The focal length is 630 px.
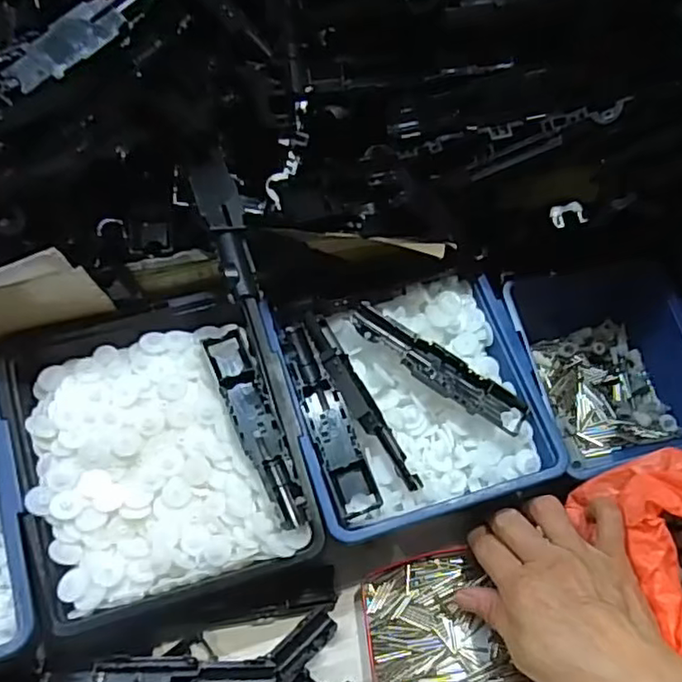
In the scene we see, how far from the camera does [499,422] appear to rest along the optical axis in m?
0.358

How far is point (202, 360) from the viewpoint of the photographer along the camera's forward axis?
370mm

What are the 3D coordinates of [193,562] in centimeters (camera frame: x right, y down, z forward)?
(-7.7, 11.7, 32.8)

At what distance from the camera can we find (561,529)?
1.062 feet

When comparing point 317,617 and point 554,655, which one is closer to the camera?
point 554,655

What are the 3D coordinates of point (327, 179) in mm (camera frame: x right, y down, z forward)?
(-6, -88, 361)

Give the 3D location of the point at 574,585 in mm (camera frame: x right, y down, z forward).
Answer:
(117, 123, 294)

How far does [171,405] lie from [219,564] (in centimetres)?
9.2

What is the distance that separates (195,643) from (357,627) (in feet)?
0.300

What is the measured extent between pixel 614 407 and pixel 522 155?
184 mm

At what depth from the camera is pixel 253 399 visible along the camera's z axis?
360mm

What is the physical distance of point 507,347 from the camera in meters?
0.382

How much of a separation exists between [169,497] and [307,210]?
0.174 m

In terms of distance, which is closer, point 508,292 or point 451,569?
point 451,569

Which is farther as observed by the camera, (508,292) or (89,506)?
(508,292)

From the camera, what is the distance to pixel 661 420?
0.404 metres

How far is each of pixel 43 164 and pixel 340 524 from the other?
231 mm

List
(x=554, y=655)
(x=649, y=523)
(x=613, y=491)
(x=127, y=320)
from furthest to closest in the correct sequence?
(x=127, y=320), (x=613, y=491), (x=649, y=523), (x=554, y=655)

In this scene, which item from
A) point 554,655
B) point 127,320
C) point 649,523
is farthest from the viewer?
point 127,320

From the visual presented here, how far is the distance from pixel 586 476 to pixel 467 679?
13.4 centimetres

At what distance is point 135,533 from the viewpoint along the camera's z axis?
1.110 feet

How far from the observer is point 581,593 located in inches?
11.46

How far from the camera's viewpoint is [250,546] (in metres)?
0.328
